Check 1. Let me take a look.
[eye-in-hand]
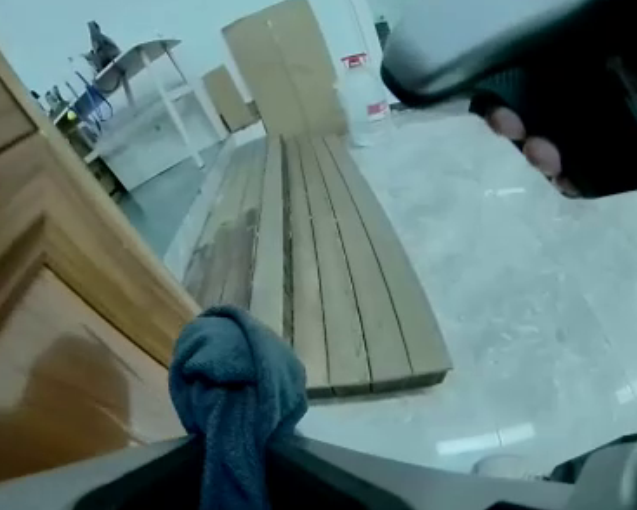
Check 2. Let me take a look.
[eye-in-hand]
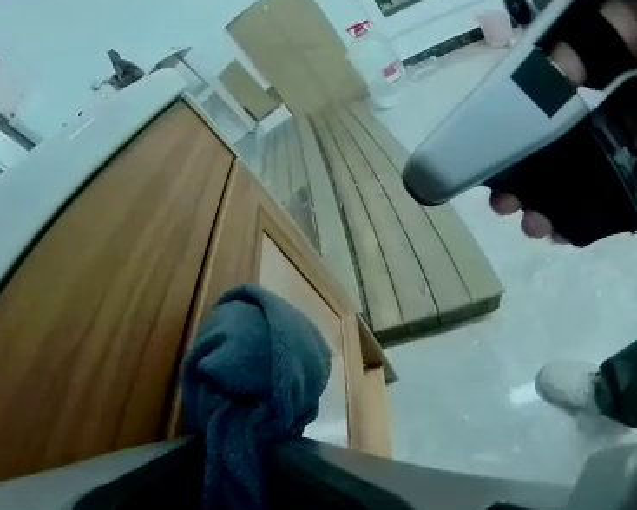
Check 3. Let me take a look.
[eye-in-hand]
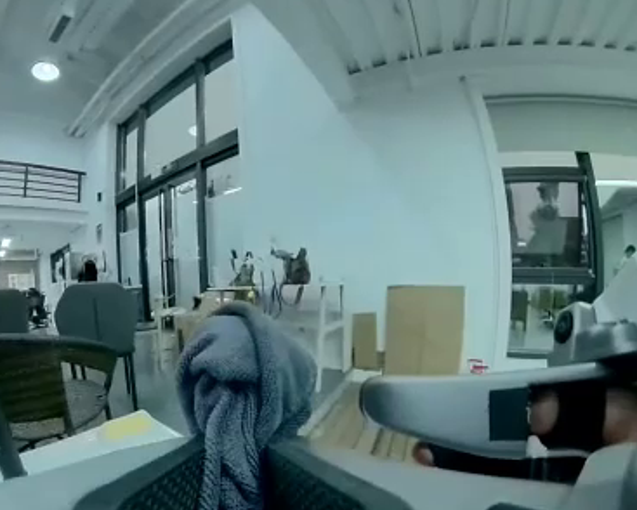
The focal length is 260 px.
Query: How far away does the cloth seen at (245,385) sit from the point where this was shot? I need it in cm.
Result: roughly 8.9 cm
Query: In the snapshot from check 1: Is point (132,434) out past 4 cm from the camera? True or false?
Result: true
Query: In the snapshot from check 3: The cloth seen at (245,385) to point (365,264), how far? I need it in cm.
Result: roughly 232.3 cm
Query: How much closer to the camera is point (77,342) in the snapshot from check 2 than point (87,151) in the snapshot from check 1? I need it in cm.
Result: 146.0 cm
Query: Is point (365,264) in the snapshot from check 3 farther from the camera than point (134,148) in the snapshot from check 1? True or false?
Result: true
